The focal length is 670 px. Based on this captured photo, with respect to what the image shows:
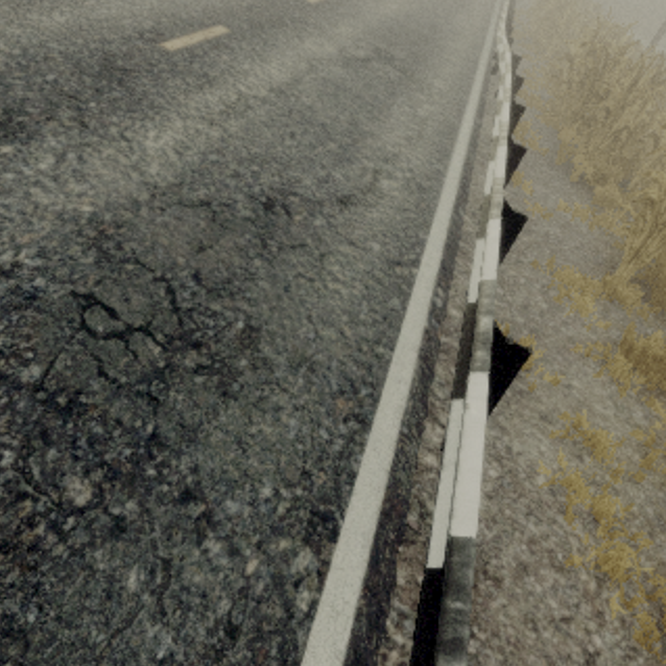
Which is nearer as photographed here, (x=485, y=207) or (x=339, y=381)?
(x=339, y=381)

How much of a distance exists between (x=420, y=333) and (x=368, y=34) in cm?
864

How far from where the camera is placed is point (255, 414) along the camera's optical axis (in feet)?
12.2

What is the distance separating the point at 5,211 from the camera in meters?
4.04

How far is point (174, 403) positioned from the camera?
3.54 m

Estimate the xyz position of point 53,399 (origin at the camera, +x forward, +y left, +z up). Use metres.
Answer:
(3.25, 1.31, -0.29)

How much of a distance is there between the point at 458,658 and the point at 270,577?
1114 mm

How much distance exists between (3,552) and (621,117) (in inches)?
405

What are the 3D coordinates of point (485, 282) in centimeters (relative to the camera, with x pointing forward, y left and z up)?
(417, -95, 33)

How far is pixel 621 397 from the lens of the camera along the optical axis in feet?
18.7

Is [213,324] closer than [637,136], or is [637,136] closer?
[213,324]

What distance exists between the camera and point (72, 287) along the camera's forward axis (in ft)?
12.5

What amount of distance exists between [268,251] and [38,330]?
186 centimetres

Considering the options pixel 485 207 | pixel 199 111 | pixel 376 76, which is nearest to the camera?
pixel 485 207

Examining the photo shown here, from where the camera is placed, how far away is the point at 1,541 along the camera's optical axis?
2.72 m

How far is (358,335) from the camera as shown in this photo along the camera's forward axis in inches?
183

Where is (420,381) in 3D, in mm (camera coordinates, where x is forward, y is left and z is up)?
(4647, -589, -288)

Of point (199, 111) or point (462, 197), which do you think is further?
point (462, 197)

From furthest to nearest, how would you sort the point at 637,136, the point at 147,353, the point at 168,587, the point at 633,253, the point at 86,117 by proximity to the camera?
1. the point at 637,136
2. the point at 633,253
3. the point at 86,117
4. the point at 147,353
5. the point at 168,587

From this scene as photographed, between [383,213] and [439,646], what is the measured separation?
447cm

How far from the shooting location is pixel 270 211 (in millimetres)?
5351

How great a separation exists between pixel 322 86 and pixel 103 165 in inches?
167

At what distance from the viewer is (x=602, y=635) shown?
3.83 meters
